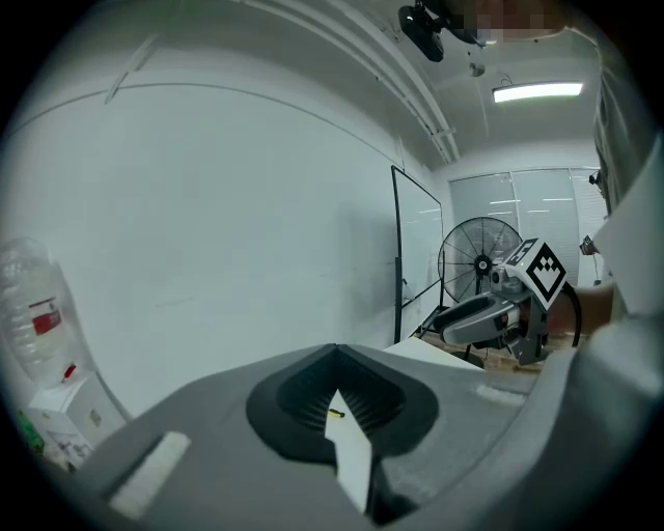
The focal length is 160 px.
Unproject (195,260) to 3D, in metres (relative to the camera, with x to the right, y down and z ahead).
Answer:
(-0.538, -0.021, 0.493)

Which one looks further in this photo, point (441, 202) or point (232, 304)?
point (441, 202)

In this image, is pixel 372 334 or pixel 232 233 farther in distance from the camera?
pixel 372 334

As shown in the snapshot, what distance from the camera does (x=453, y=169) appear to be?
2004mm

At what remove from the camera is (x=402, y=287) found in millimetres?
880

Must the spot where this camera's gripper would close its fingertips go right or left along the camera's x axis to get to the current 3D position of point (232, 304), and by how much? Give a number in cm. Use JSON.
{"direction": "left", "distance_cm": 43.9}

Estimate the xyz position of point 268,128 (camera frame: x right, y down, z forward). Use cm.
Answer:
(-34.3, -72.5, 62.5)

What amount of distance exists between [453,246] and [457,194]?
1.730 m

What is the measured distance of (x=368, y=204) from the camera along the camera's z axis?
1139 mm

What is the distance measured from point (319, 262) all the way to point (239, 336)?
0.547 meters

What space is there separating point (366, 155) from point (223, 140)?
1056 millimetres

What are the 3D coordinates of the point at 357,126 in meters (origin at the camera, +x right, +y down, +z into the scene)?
(0.202, -1.204, 1.067)

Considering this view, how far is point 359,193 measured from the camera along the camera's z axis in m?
1.073

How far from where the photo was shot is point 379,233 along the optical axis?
1.227 meters

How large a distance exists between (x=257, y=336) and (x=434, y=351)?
82.2cm

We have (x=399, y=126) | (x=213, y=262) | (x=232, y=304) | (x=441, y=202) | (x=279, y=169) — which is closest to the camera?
(x=213, y=262)

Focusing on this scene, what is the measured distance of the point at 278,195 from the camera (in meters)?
0.704

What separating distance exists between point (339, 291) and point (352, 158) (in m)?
0.971

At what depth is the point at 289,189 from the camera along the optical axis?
2.427ft

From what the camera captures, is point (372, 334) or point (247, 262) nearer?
point (247, 262)

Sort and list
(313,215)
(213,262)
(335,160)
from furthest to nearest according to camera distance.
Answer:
(335,160)
(313,215)
(213,262)

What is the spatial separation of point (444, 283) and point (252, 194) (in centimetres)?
151.2

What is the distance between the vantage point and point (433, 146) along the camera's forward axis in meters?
2.138

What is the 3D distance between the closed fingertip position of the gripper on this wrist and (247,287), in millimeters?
651

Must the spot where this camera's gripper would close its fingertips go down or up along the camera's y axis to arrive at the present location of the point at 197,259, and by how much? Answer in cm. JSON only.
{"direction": "up", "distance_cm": 7.8}

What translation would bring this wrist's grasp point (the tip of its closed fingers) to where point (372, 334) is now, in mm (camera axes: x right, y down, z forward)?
(319, 518, 1112)

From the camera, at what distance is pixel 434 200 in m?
1.365
